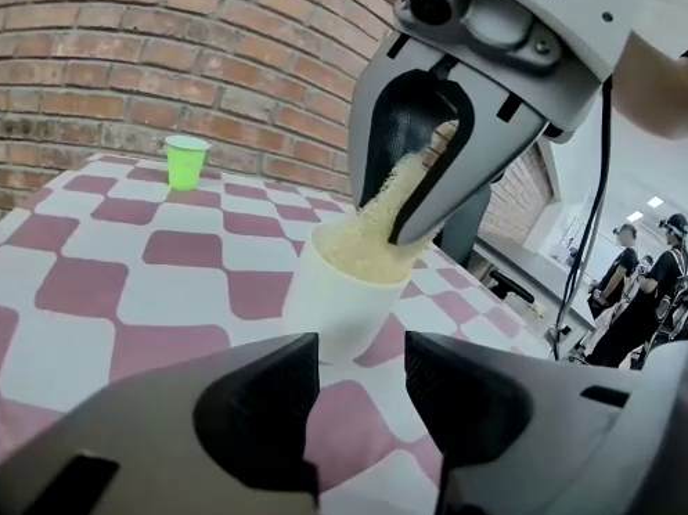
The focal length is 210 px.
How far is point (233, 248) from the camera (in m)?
0.23
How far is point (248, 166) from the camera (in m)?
0.45
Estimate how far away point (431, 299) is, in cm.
31.7
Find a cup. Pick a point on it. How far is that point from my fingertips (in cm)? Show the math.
Where the fingertips would meet: at (380, 328), depth ~ 11.0 cm
Cup: at (331, 302), depth ~ 12.7 cm
Forward = object depth - fingertip depth = 12.7 - 11.0 = 1.7 cm
Right of the fingertips ~ -3.0 cm
Down from the fingertips ~ -0.9 cm
Total distance = sqrt(forward**2 + right**2 + down**2) = sqrt(1.7**2 + (-3.0)**2 + (-0.9)**2) = 3.6 cm
